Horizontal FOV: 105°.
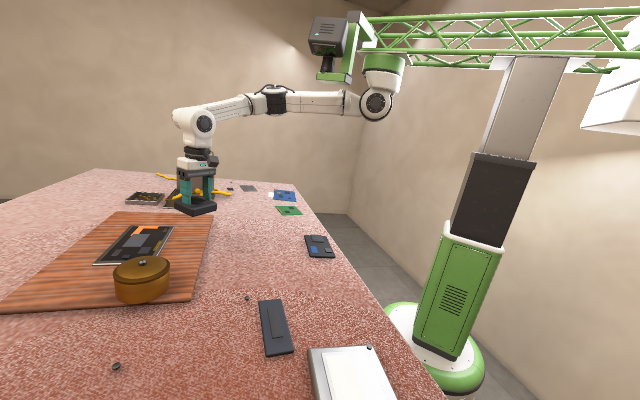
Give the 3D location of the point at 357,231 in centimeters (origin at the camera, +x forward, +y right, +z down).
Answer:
(313.1, 48.0, 40.3)

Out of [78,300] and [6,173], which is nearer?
[78,300]

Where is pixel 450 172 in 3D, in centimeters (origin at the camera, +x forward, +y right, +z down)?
(194.1, 103.4, -21.8)

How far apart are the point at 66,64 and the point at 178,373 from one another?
127.74 inches

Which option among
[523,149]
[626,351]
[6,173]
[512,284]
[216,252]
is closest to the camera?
[523,149]

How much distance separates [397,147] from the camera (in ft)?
8.569

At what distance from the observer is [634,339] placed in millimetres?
1013

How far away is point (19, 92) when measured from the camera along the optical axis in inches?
89.42

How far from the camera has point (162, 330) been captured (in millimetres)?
514

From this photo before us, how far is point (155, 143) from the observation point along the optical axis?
2.711m

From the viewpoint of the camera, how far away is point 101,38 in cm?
231.5

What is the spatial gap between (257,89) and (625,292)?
317.7 centimetres

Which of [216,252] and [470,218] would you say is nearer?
[470,218]

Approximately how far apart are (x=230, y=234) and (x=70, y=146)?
2.774 m

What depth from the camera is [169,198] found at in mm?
1132

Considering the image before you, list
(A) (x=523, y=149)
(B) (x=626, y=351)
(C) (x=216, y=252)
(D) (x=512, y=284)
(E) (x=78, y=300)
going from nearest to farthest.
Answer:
(E) (x=78, y=300) → (A) (x=523, y=149) → (C) (x=216, y=252) → (B) (x=626, y=351) → (D) (x=512, y=284)

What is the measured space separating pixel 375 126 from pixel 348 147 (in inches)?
18.89

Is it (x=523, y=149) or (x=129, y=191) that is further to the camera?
(x=129, y=191)

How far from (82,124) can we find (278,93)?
2.798 metres

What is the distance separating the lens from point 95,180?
4.250ft

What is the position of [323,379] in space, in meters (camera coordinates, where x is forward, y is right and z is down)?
(0.446, 0.006, 0.327)

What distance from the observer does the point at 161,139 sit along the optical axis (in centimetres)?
271.6

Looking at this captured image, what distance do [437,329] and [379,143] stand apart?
2.417 meters
